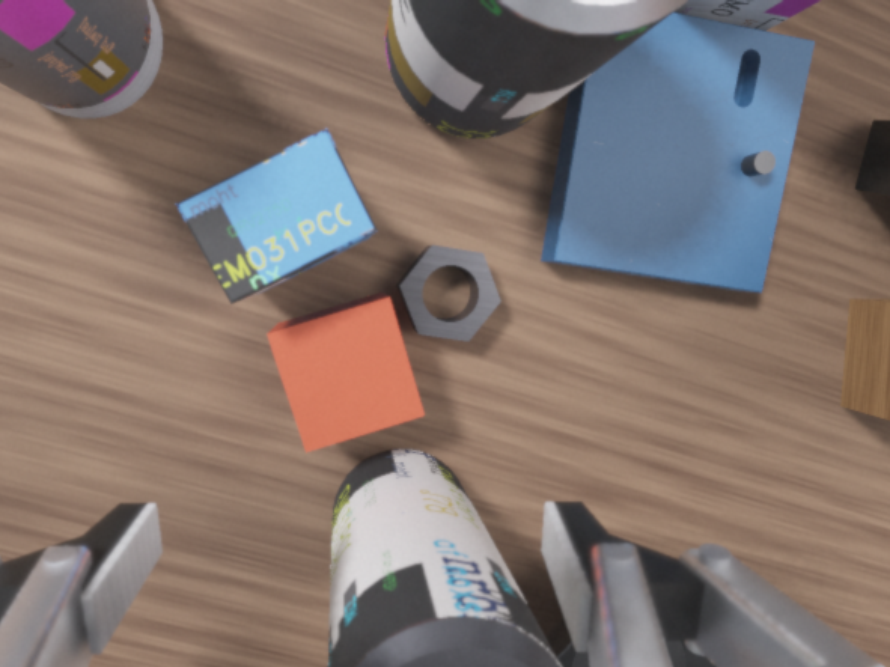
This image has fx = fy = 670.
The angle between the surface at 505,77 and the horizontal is 90°.
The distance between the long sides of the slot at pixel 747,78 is 0.8 cm.
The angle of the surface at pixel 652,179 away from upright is 90°.
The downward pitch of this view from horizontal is 79°.
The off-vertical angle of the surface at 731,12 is 0°.
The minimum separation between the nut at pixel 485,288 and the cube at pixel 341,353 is 0.6 cm.
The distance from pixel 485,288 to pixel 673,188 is 7.7 cm.
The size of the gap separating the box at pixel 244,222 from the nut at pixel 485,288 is 1.9 cm.
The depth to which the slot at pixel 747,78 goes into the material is 0.9 cm.
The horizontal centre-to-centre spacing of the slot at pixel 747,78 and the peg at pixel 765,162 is 3.0 cm.
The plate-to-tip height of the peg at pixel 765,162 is 0.8 cm.
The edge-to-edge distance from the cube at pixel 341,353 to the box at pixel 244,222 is 1.3 cm.
